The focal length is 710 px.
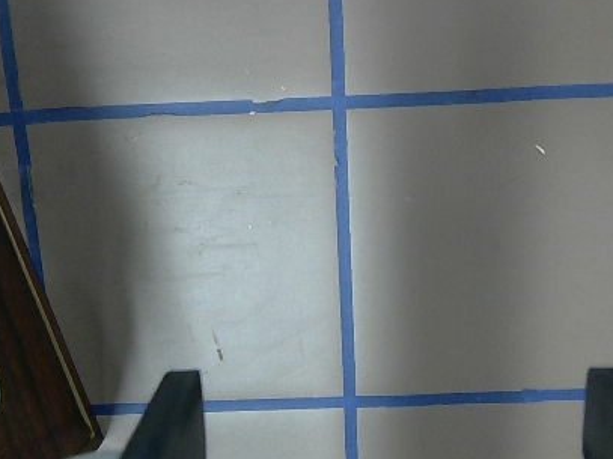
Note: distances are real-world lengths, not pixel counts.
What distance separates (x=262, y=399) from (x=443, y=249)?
0.187m

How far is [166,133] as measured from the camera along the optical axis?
0.520 meters

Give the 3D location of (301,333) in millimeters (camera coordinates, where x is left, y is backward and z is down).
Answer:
(3, -549, 81)

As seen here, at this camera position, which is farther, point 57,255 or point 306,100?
point 57,255

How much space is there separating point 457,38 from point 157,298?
0.972ft

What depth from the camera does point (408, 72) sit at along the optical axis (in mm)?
498

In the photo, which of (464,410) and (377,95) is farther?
(464,410)

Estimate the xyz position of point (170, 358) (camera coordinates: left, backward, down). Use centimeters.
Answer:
(10.6, -56.2, 10.2)

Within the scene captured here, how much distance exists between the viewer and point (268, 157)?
1.705 feet

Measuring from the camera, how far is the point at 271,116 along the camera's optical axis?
1.681ft

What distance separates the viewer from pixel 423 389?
1.816 ft

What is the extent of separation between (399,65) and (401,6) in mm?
40

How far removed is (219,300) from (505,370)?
22.9 cm

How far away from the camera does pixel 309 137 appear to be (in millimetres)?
514

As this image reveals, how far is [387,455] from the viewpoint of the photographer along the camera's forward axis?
0.569 meters

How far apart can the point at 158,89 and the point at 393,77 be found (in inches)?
6.67

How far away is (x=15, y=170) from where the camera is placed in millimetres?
534

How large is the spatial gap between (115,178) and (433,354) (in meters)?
0.276

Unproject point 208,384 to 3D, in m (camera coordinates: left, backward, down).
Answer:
(0.077, -0.564, 0.123)

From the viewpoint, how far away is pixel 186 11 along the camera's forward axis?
0.500 meters

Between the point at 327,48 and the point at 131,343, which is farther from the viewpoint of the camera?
the point at 131,343
